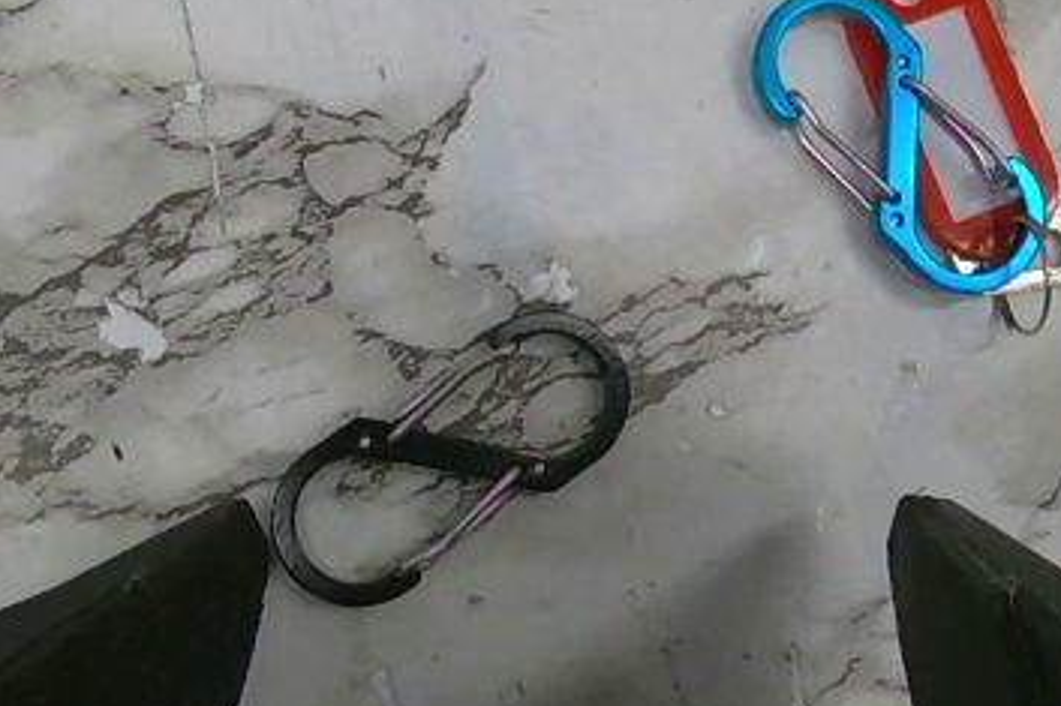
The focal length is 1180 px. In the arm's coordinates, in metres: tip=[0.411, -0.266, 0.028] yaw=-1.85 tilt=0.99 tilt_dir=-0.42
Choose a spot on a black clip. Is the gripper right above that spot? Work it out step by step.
Black clip: at (386, 440)
Going straight down, the gripper lands at: (560, 524)
Error right in the picture: about -0.023 m
Error up in the picture: about 0.011 m
Picture right, in the arm's axes = (cos(yaw), sin(yaw)) = (cos(-1.85), sin(-1.85)) = (-0.276, -0.961)
Picture up, in the arm's axes = (-sin(yaw), cos(yaw)) = (0.961, -0.276)
Move = error right * picture right + error up * picture up = -0.023 * (-0.276, -0.961) + 0.011 * (0.961, -0.276) = (0.017, 0.019) m
Target = tip + move = (0.411, -0.266) + (0.017, 0.019) = (0.428, -0.247) m
Length of the move = sqrt(0.017^2 + 0.019^2) = 0.025 m
Lined up (within 0.02 m)? 0.025 >= 0.02, so no
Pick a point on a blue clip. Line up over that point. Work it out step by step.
Blue clip: at (894, 190)
Going straight down, the gripper lands at: (560, 524)
Error right in the picture: about 0.047 m
Error up in the picture: about 0.047 m
Picture right, in the arm's axes = (cos(yaw), sin(yaw)) = (cos(-1.85), sin(-1.85)) = (-0.276, -0.961)
Picture up, in the arm's axes = (-sin(yaw), cos(yaw)) = (0.961, -0.276)
Move = error right * picture right + error up * picture up = 0.047 * (-0.276, -0.961) + 0.047 * (0.961, -0.276) = (0.032, -0.058) m
Target = tip + move = (0.411, -0.266) + (0.032, -0.058) = (0.443, -0.324) m
Length of the move = sqrt(0.032^2 + (-0.058)^2) = 0.066 m
Lined up before the move (within 0.02 m)? 0.066 >= 0.02, so no
